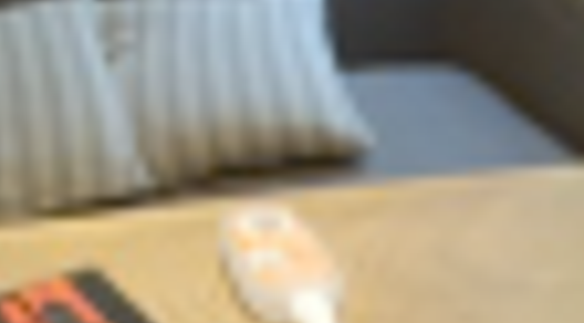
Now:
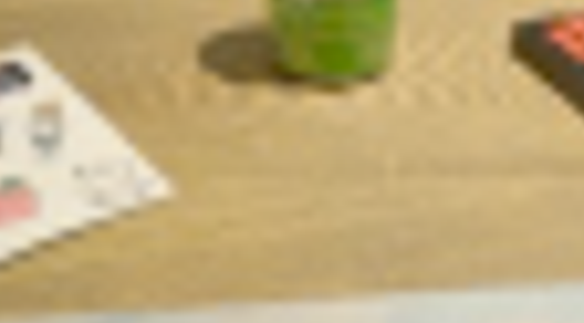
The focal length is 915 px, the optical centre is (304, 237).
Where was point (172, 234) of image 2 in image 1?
out of view
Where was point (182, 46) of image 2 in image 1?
out of view
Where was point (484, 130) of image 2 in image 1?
out of view
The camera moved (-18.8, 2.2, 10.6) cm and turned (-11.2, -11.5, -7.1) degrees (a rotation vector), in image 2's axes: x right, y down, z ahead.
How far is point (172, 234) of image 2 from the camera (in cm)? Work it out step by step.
In image 1: out of view, so can't triangulate
Estimated depth: about 33.2 cm
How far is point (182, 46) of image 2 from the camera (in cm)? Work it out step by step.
In image 1: out of view, so can't triangulate
Estimated depth: about 45.0 cm
